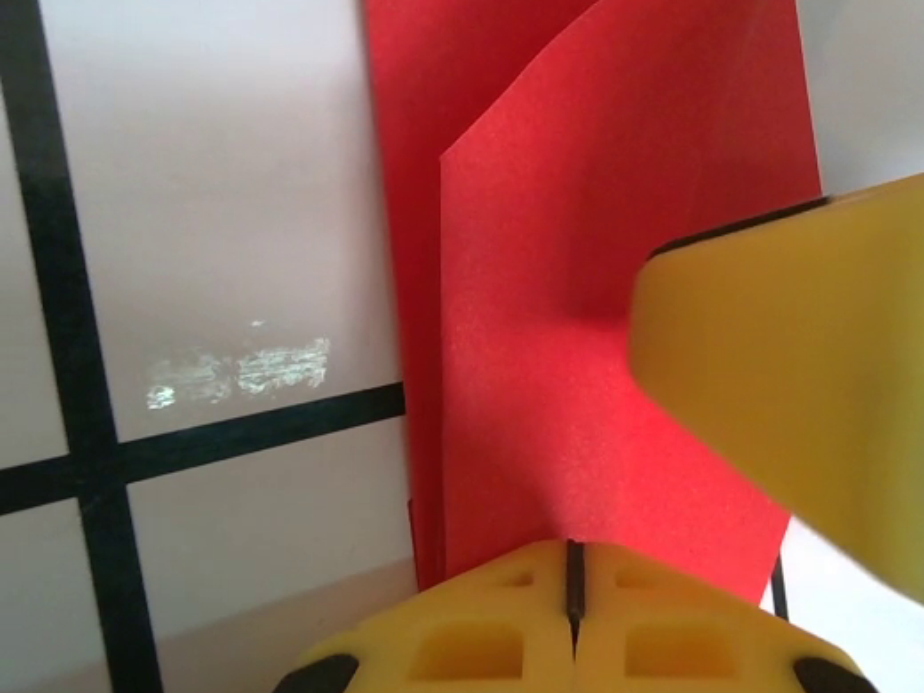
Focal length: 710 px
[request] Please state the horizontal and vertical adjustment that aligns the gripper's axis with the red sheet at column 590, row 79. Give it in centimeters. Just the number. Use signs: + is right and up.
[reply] 0.2, 5.9
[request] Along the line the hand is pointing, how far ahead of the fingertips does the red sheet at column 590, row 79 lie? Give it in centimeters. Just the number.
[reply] 3.7
